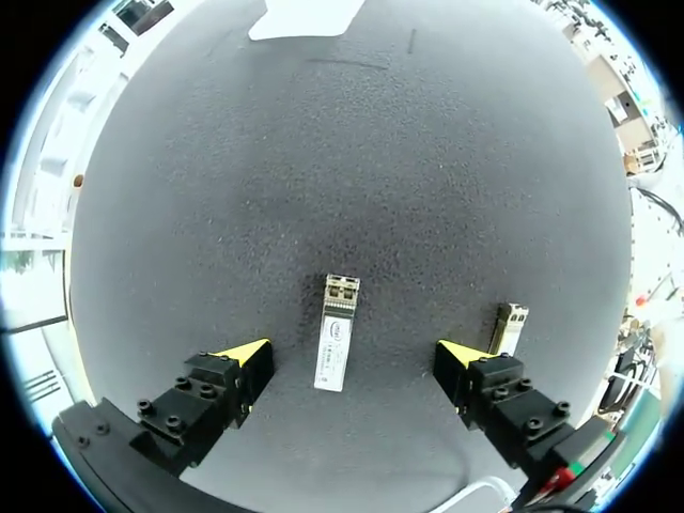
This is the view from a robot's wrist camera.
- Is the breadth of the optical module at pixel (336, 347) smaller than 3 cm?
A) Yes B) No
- A
